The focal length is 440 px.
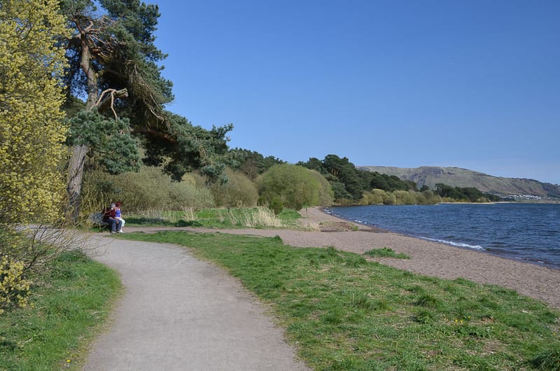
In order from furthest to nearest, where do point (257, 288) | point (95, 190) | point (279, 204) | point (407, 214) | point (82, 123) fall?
point (407, 214), point (279, 204), point (95, 190), point (82, 123), point (257, 288)

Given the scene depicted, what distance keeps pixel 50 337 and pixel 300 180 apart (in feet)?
169

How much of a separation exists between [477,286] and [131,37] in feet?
57.1

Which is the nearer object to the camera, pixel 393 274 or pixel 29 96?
pixel 29 96

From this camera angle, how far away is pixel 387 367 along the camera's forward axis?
17.1 ft

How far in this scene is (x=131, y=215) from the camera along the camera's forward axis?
29906mm

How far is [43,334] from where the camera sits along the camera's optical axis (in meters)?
5.96

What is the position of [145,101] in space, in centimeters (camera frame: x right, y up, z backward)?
(-673, 423, -2194)

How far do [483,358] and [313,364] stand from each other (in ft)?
7.05

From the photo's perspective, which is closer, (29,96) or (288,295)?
(29,96)

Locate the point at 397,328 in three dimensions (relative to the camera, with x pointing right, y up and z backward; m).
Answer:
(1.79, -2.19, -6.69)

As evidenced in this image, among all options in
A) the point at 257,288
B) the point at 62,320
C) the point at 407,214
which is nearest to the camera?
the point at 62,320

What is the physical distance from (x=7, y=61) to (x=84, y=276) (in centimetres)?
572

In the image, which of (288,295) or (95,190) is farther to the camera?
(95,190)

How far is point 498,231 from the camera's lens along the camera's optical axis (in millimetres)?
37281

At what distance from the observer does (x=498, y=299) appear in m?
9.23

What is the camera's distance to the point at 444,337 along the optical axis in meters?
6.28

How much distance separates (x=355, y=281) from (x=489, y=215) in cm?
6222

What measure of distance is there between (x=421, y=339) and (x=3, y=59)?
6.42 metres

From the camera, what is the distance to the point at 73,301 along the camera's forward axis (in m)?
7.66

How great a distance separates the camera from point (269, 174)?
58.7m

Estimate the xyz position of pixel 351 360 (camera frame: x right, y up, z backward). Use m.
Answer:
(0.88, -2.14, -5.37)

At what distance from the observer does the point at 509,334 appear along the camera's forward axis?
6508mm
